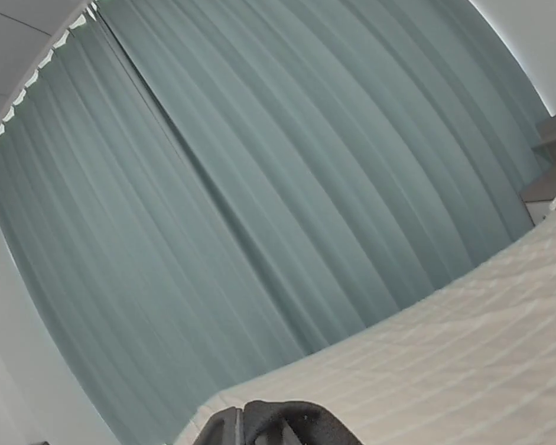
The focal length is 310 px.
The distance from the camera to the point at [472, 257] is 130 cm.
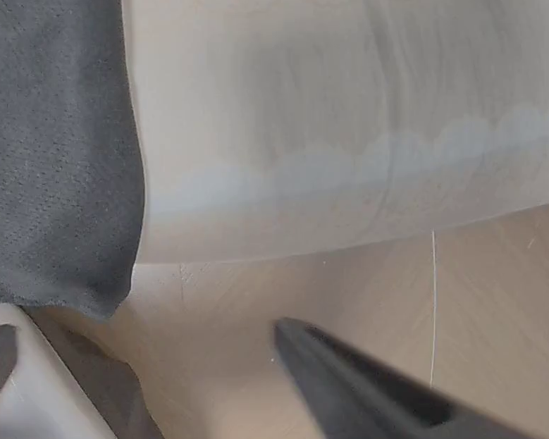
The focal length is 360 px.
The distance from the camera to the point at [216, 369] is 55 cm.
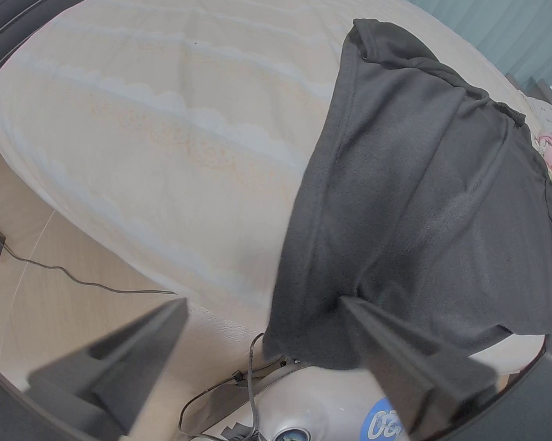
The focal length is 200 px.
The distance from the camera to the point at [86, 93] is 9 cm.
